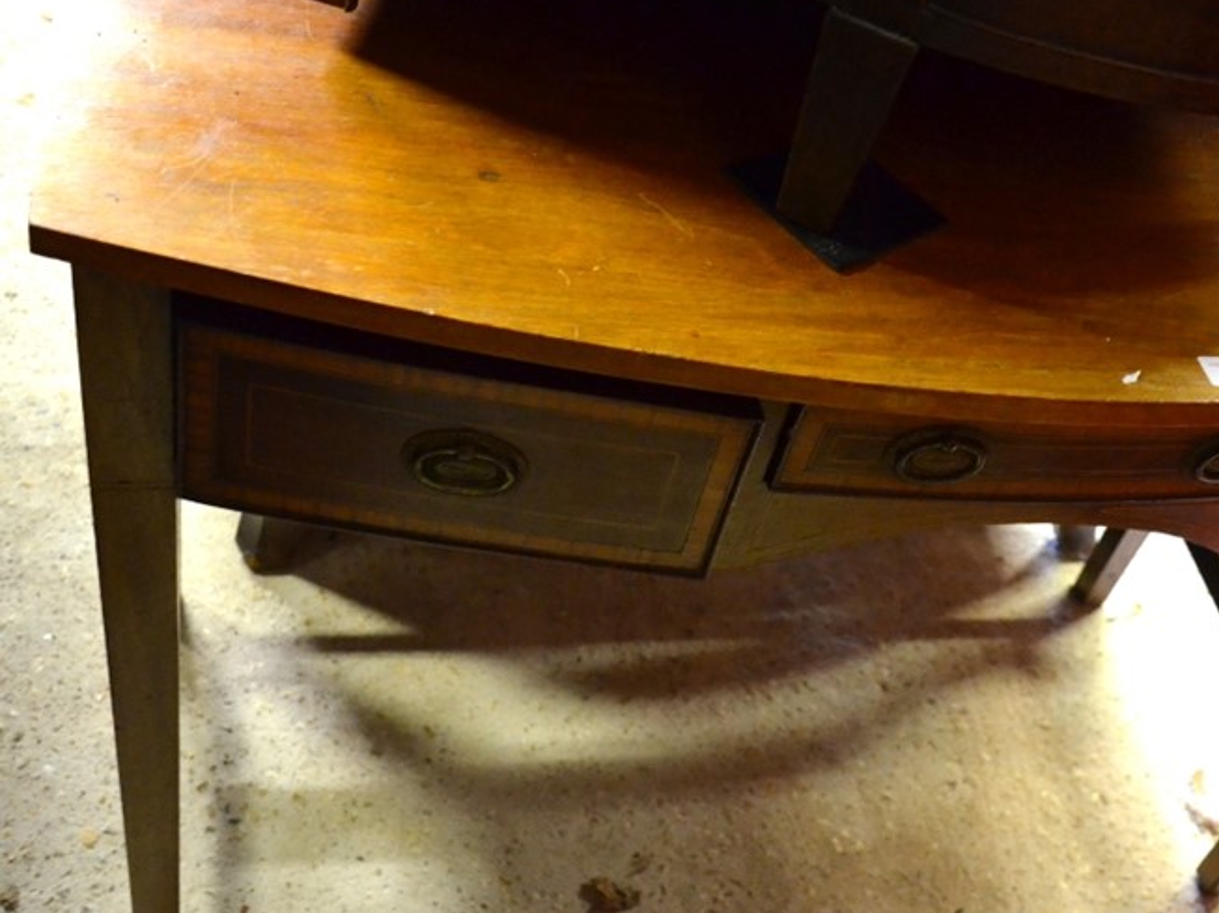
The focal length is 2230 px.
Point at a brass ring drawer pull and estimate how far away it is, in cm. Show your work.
Location: (463, 462)
Edge pixels: (404, 454), (523, 471)
Apparent span = sqrt((523 - 404)**2 + (471 - 454)**2) = 120 px
True span ~ 7.5 cm
Distance = focal length * true span / apparent span = 2230 * 7.5 / 120 = 139.4 cm
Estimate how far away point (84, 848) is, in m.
1.886
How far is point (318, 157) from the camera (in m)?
1.333
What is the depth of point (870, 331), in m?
1.366
